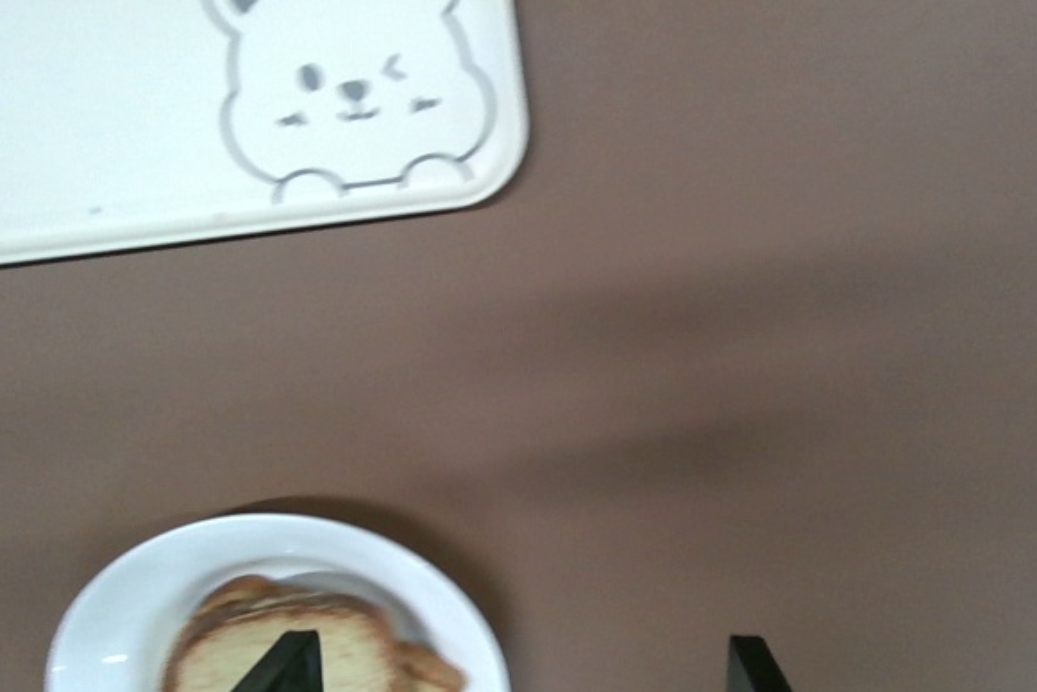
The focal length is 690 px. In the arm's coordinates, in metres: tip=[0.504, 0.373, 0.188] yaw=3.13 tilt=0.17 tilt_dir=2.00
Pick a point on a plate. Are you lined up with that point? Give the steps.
Plate: pixel (117, 632)
Spot straight below the gripper: (522, 416)
Error right in the picture ≈ -0.202 m
Error up in the picture ≈ -0.095 m
Picture right, in the arm's axes = (cos(yaw), sin(yaw)) = (cos(3.13), sin(3.13)) = (-1.000, 0.012)
Picture up, in the arm's axes = (-sin(yaw), cos(yaw)) = (-0.012, -1.000)
Move = error right * picture right + error up * picture up = -0.202 * (-1.000, 0.012) + (-0.095) * (-0.012, -1.000) = (0.203, 0.093) m
New position = tip + move = (0.504, 0.373) + (0.203, 0.093) = (0.707, 0.466) m
Distance to move = sqrt(0.203^2 + 0.093^2) = 0.223 m
Lined up (within 0.02 m)? 0.223 >= 0.02, so no
